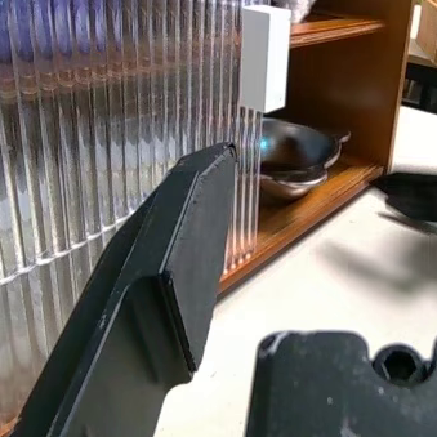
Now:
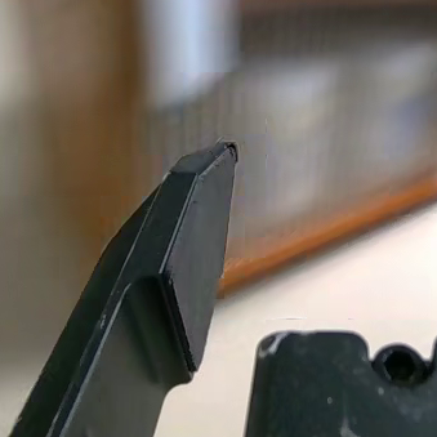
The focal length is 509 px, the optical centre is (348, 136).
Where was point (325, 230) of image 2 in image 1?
hidden
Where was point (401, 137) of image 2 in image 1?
hidden
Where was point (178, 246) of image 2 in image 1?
on the gripper
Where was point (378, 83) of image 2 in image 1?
[93, 183]
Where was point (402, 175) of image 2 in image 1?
hidden
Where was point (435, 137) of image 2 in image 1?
hidden
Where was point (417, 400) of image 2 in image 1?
on the gripper
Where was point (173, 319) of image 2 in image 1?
on the gripper
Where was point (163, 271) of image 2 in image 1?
on the gripper
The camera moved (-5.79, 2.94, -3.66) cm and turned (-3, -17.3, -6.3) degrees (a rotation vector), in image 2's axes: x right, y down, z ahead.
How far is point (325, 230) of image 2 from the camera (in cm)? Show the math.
In image 1: hidden, so can't triangulate
Estimated depth ≈ 29.2 cm
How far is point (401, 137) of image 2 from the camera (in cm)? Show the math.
In image 1: hidden, so can't triangulate
Estimated depth ≈ 30.6 cm
